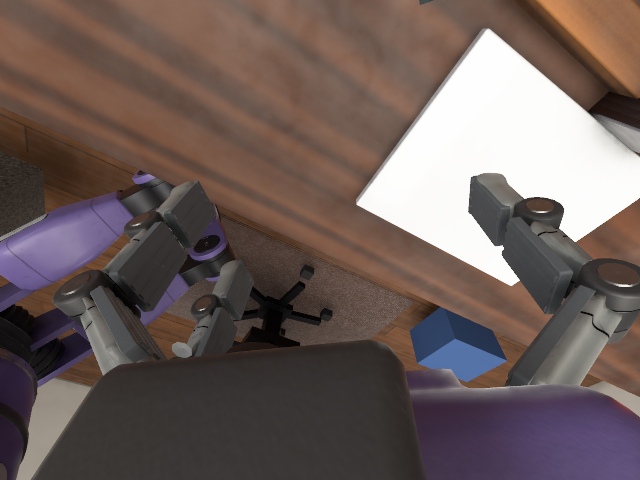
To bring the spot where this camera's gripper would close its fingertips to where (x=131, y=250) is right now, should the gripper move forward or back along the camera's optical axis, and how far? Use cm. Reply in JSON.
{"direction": "back", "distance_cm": 5.2}

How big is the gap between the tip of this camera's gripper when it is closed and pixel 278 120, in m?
0.135

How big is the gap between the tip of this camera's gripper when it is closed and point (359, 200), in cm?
12.9

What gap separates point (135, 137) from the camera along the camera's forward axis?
25.8cm

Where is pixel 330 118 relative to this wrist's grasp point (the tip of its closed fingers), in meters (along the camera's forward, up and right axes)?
(0.087, 0.090, -0.002)

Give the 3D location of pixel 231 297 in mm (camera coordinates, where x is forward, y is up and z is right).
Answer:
(155, -31, -48)

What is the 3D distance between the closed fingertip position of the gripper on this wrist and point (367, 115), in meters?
0.128

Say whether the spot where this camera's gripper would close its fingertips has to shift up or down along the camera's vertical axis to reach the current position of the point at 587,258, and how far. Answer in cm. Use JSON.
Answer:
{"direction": "down", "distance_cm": 1.8}

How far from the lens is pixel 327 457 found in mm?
19

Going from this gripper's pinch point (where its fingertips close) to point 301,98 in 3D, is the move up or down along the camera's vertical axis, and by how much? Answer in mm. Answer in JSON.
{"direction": "up", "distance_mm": 102}

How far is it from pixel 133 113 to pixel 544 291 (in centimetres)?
30.4

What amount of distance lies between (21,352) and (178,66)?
0.638 meters

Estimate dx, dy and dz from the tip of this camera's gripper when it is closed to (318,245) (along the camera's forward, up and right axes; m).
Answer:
(0.172, -0.018, -0.013)

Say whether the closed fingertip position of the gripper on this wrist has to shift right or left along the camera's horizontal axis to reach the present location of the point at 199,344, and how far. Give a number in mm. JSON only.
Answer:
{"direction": "left", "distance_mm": 67}

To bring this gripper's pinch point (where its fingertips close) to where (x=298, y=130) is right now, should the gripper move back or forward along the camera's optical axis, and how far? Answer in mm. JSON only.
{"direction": "forward", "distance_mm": 95}

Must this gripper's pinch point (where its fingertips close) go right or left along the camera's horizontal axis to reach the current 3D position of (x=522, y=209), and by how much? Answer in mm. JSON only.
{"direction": "right", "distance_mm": 65}

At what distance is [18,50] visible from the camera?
0.220 meters

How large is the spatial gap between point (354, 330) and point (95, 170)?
1.428 metres

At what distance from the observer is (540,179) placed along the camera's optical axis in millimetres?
256

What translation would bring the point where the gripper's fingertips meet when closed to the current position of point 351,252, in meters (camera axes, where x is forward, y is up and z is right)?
(0.177, -0.027, 0.025)
